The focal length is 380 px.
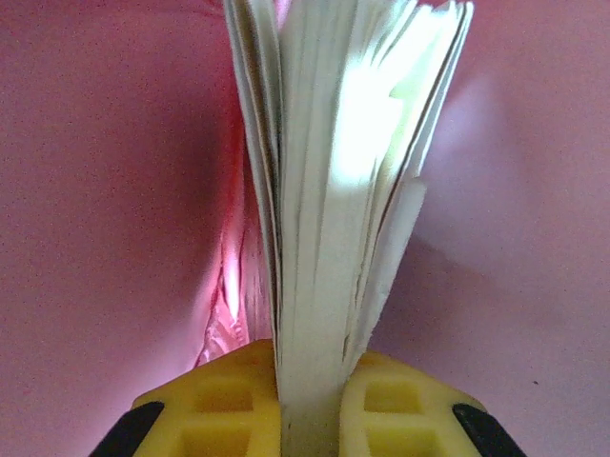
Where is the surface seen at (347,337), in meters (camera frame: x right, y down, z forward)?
(0.008, 0.021, 0.070)

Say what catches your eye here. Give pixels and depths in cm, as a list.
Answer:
- book (334, 190): 6.1 cm

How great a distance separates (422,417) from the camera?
2.34 inches

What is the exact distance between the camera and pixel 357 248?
0.065 meters

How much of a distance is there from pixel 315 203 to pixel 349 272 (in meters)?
0.014

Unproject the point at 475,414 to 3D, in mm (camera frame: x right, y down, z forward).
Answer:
(28, 31, 61)

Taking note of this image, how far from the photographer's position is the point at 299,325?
0.220 feet

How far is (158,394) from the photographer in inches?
2.63

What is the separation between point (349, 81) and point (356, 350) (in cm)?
4.9

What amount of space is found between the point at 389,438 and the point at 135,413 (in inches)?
1.62

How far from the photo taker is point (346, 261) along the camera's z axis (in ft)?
0.213

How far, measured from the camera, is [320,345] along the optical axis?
0.069 m

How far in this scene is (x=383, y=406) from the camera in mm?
71

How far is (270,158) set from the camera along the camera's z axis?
0.213ft
